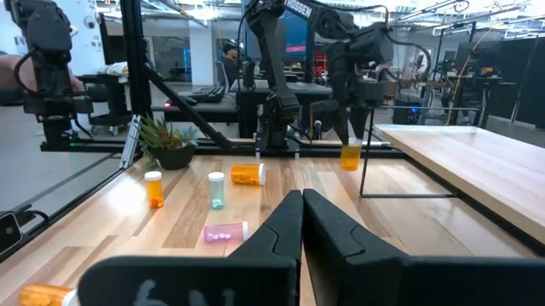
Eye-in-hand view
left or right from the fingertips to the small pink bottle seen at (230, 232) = Left.
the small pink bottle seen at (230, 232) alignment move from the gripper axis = Left: 0.08 meters and down: 0.21 meters.
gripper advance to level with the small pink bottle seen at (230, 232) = 0.26 meters.
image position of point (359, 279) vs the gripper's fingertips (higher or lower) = Lower.
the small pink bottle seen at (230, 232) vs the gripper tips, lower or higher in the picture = Lower.
